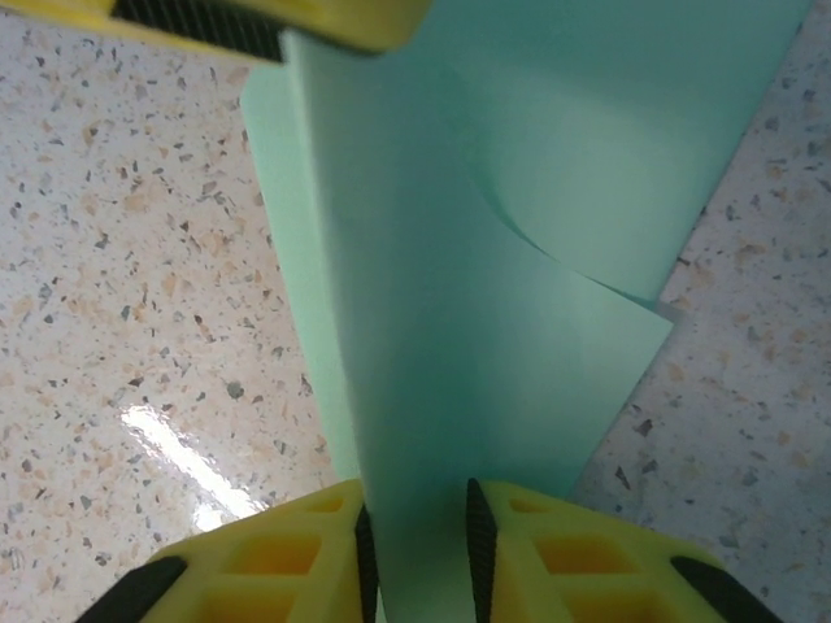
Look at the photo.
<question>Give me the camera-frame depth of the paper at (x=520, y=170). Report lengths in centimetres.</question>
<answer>Somewhere near 9.8 cm.</answer>
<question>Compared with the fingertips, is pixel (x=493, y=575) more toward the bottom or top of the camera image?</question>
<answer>Pixel (x=493, y=575) is closer to the bottom edge than the fingertips.</answer>
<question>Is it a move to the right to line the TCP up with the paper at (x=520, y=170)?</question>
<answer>yes</answer>
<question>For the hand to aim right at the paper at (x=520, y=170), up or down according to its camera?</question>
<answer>I'd say up.</answer>
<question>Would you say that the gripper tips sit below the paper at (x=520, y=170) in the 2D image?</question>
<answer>Yes.</answer>
